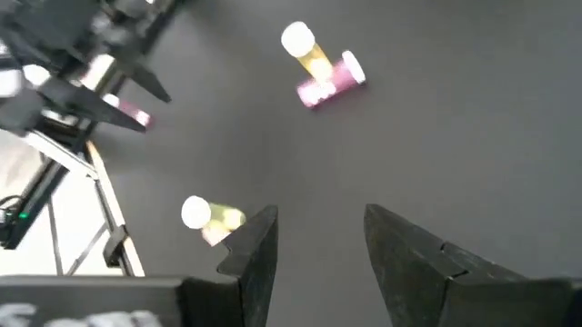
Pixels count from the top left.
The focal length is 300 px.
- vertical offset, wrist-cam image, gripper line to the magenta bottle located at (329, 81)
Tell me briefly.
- Looks like 3.1 cm up.
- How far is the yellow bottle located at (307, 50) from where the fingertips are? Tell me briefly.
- Around 19.5 cm to the yellow bottle located at (307, 50).
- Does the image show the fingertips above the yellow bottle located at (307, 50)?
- No.
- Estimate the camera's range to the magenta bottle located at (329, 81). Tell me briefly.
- It's about 28.8 cm away.
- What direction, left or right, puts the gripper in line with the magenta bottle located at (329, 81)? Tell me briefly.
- The answer is right.
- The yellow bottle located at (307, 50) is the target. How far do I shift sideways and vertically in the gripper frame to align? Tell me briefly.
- It's 0.3 cm right and 6.0 cm up.
